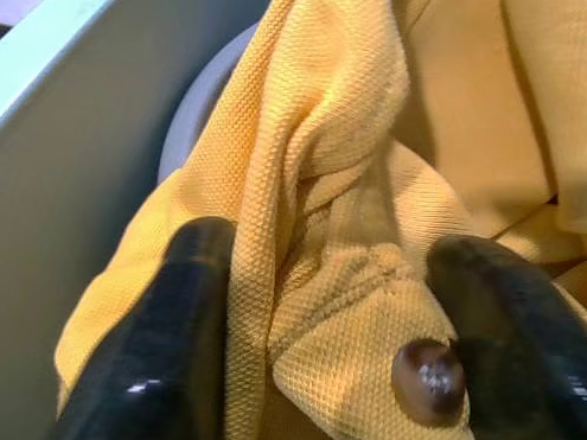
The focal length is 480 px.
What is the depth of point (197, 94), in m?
0.251
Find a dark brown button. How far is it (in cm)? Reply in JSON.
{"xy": [431, 380], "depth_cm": 6.8}
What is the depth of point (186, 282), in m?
0.069
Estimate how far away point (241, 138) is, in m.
0.097
